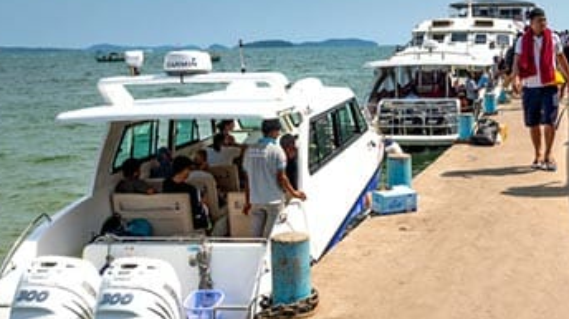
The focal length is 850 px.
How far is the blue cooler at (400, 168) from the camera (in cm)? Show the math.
Opposite edges: (399, 153), (399, 186)
True span ≈ 35.6 cm
Span in pixels = 186 − 153 = 33 px
Depth = focal length × true span ÷ span in pixels = 850 × 35.6 ÷ 33 = 917.0 cm
